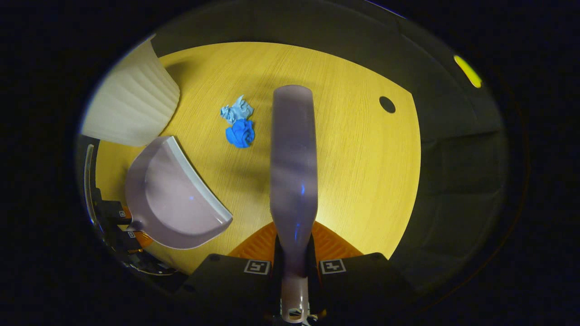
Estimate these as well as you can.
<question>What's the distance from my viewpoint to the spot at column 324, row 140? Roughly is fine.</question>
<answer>25 centimeters</answer>
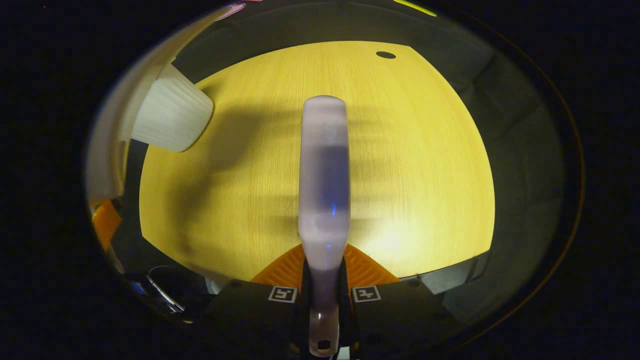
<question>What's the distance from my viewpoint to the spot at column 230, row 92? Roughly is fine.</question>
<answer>31 centimeters</answer>
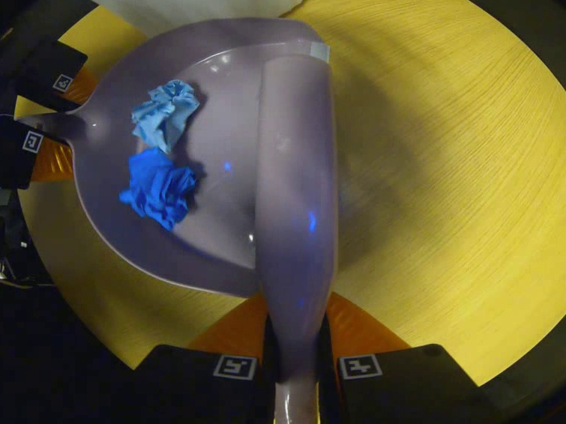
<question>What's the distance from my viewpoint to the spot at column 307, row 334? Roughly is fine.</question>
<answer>10 centimeters</answer>
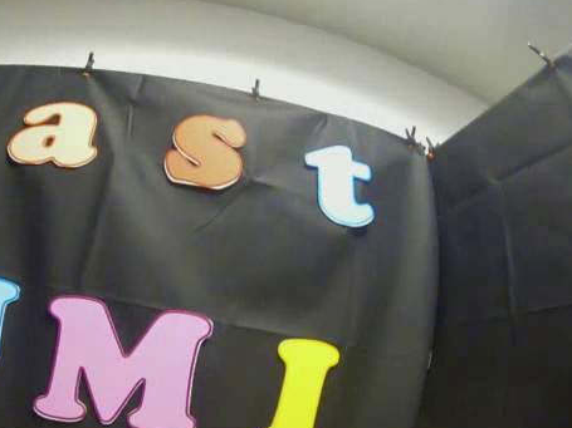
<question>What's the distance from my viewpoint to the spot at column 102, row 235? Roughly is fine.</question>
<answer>86 centimeters</answer>
